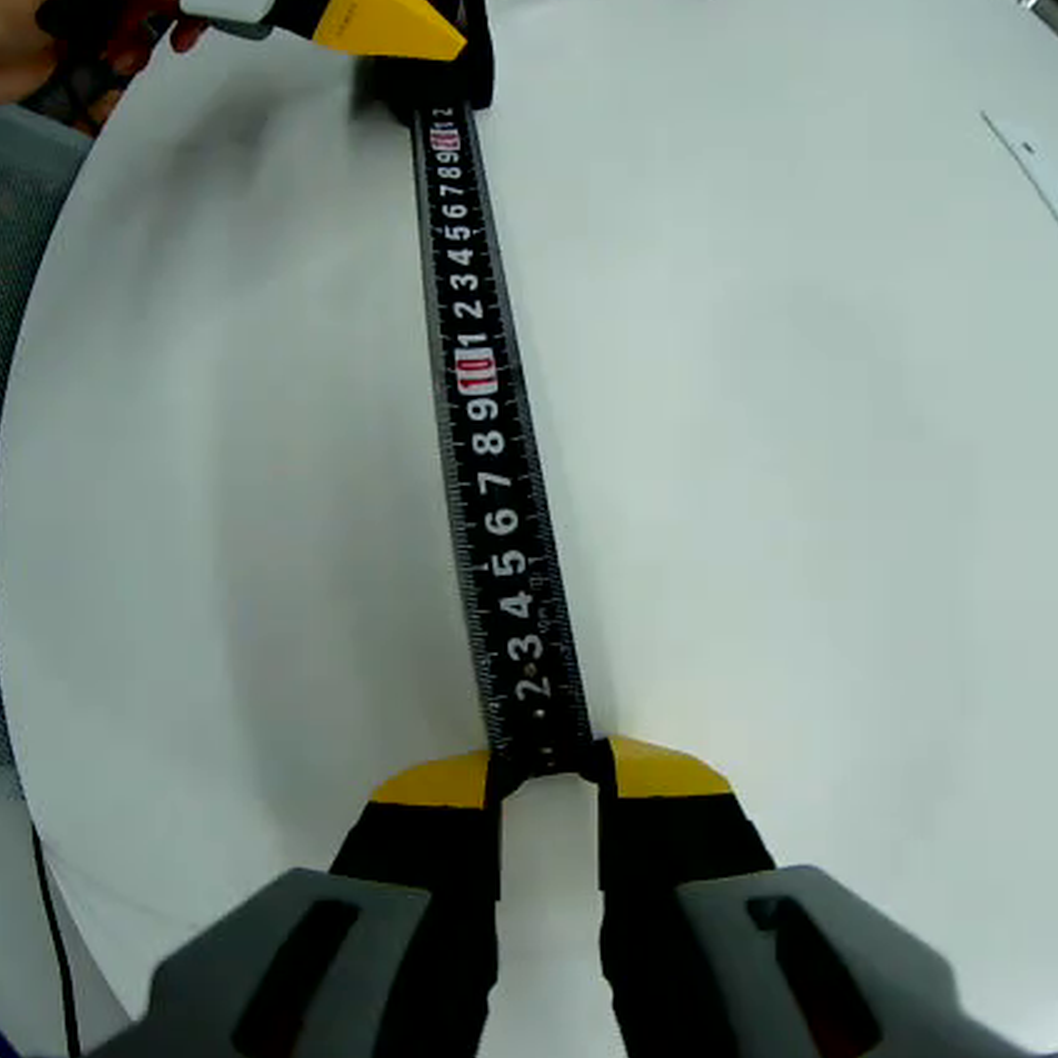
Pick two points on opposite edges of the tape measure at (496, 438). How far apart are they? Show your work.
True size: about 2.2 cm
Edge pixels: (440, 449), (531, 432)
Apparent size = sqrt((531 - 440)^2 + (449 - 432)^2) = 93 px
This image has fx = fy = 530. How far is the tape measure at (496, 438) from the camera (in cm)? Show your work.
Distance from the camera = focal length * true size / apparent size = 530 * 2.2 / 93 = 12.5 cm
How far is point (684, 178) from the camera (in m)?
0.15
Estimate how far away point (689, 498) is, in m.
0.13
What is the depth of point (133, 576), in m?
0.14
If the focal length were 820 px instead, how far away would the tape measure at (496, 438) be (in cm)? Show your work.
Distance from the camera = focal length * true size / apparent size = 820 * 2.2 / 93 = 19.4 cm
